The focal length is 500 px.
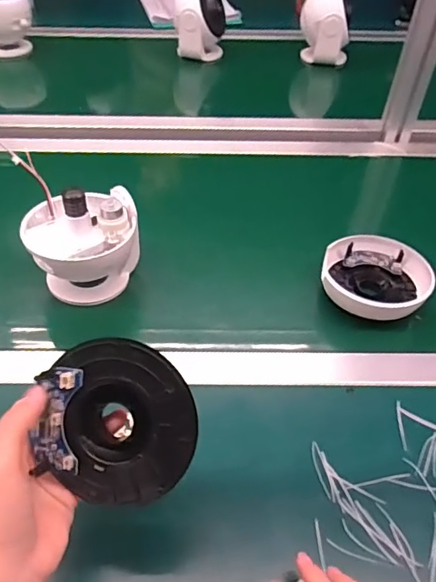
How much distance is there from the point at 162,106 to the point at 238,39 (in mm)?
640

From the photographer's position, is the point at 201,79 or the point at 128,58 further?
the point at 128,58

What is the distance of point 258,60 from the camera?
115.2cm

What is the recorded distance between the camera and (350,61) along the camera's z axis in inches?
44.78

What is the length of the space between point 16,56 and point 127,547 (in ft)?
3.623

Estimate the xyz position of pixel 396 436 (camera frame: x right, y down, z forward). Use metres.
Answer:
(0.158, 0.129, 0.445)

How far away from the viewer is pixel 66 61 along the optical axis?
1618 mm

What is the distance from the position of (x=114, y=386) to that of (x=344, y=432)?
23.7 centimetres

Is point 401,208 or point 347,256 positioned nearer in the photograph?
point 347,256

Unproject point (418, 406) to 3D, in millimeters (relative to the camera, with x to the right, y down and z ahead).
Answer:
(185, 108, 468)

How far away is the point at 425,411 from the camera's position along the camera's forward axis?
1.528 feet

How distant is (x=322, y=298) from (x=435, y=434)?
0.194 meters

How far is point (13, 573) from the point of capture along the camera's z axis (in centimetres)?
24.6

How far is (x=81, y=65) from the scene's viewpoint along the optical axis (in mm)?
1633

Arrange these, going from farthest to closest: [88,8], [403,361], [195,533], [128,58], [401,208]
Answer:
[128,58]
[88,8]
[401,208]
[403,361]
[195,533]

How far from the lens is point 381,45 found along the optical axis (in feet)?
3.607

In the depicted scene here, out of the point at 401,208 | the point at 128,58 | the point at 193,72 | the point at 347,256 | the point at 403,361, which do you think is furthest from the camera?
the point at 128,58

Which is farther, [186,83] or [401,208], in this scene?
[186,83]

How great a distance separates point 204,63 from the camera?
1120 millimetres

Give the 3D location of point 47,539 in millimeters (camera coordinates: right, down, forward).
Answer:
(-96, 141, 269)

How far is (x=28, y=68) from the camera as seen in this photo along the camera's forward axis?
113.9 cm

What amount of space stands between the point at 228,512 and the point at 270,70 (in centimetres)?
102.5

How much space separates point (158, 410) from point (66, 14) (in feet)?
4.751
